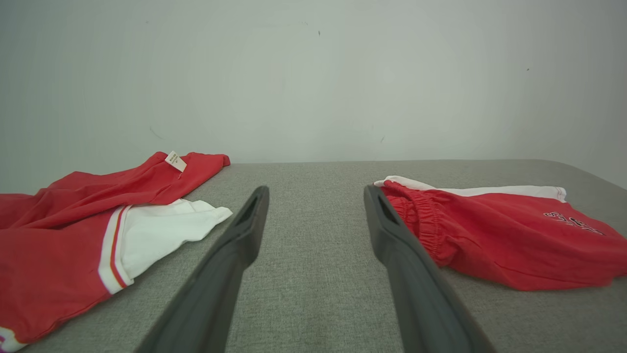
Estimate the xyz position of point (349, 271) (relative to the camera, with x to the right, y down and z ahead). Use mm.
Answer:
(35, 95, 223)

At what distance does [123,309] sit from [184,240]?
0.232 ft

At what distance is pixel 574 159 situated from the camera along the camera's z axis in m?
0.731

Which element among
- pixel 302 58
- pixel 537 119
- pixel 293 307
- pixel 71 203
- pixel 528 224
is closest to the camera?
pixel 293 307

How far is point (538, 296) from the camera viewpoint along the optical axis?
20.1 centimetres

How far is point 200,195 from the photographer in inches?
13.42

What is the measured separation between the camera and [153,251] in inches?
8.62

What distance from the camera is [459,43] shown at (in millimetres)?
563

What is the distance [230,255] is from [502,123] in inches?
32.66

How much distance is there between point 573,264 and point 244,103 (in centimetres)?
59.5

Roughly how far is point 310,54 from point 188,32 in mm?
266

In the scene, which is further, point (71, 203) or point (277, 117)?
point (277, 117)

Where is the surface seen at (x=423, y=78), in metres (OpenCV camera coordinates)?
(0.279, -0.229, 0.587)

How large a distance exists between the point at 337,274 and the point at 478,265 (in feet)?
0.411

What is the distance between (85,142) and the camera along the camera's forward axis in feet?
1.881

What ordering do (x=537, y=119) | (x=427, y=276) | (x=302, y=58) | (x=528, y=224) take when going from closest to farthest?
(x=427, y=276), (x=528, y=224), (x=302, y=58), (x=537, y=119)

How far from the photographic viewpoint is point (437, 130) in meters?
0.648

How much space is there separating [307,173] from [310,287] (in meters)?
0.221

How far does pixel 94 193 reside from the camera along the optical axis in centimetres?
31.3

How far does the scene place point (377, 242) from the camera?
85mm

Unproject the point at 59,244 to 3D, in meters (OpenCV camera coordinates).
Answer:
(-0.225, 0.066, 0.202)

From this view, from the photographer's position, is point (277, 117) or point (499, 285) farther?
point (277, 117)

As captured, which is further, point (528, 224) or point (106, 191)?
point (106, 191)
